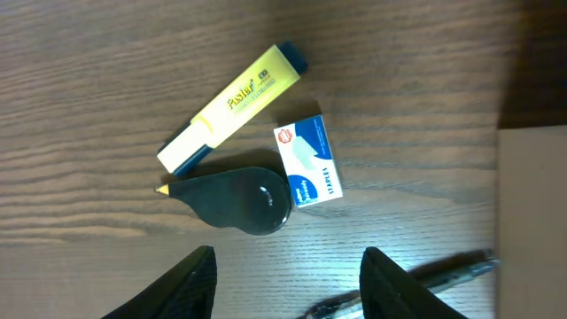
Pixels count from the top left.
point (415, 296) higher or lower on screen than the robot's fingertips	Lower.
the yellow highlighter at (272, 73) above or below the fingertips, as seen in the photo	Above.
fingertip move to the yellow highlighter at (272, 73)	0.3 inches to the left, 1.7 inches up, 4.3 inches forward.
